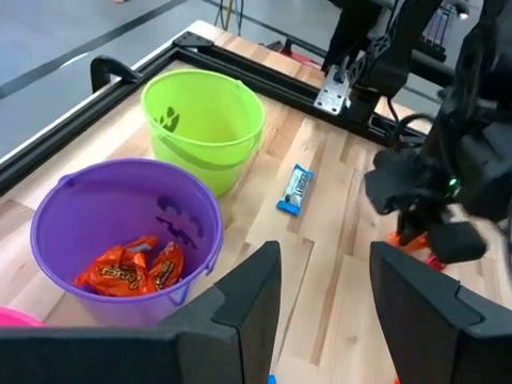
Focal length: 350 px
How far sideways must you move the gripper to be aligned with the purple basket at 127,198? Reply in plain English.
18.5 centimetres to the left to line up with the purple basket at 127,198.
left/right + up/down from the tool axis to the orange wrapper at 168,266
Answer in a sentence.
You'd go 14.7 centimetres to the left and 14.2 centimetres down.
Determine if the end effector, advanced 10 centimetres along its pointing direction, would still be short of the orange wrapper at 168,266.
yes
Give me the in-plane correction for aiming the gripper at the lime green bucket at 203,110. Answer in a sentence.
Correction is 14.4 centimetres to the left and 0.1 centimetres up.
What's the z-distance of the lime green bucket at 203,110 from the camera? Tell me briefly.
49.4 centimetres, roughly.
